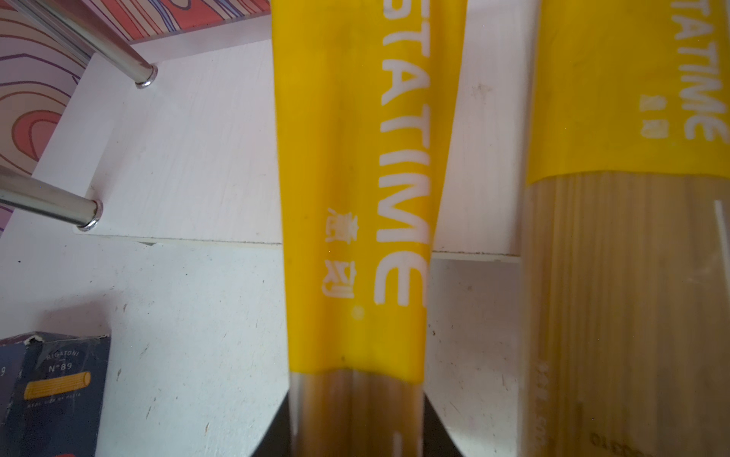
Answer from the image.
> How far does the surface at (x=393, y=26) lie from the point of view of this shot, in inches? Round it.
~4 in
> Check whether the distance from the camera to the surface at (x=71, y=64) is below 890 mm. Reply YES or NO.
YES
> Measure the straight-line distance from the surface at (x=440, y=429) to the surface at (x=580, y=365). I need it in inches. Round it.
~3 in
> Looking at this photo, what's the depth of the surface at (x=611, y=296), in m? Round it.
~0.10 m
